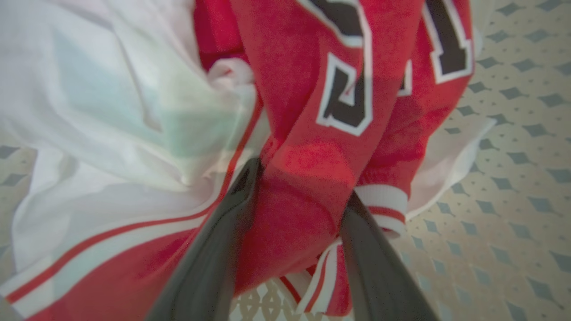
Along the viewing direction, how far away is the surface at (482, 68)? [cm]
10.9
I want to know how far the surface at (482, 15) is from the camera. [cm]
10.8
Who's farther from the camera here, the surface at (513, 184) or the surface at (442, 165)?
surface at (442, 165)
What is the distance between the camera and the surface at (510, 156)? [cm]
9.2
